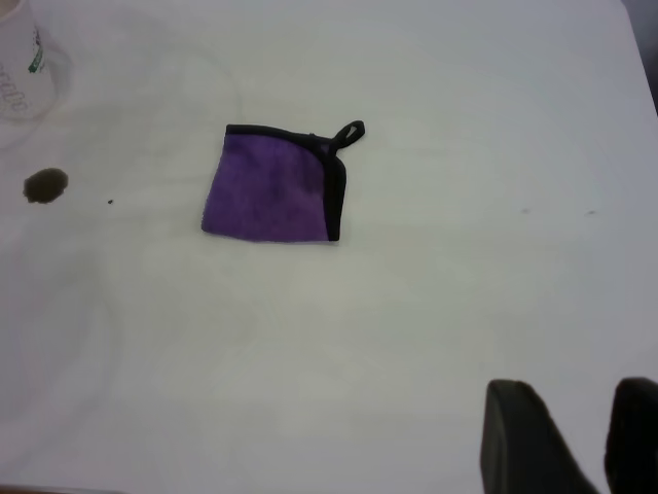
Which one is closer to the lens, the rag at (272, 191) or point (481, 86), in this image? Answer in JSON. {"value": "rag at (272, 191)"}
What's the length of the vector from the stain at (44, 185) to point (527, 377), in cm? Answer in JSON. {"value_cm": 44.4}
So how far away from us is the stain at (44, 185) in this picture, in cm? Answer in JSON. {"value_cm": 56.8}
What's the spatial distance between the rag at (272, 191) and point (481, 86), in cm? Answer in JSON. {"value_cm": 24.9}
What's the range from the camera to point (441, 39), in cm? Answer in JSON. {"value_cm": 67.2}
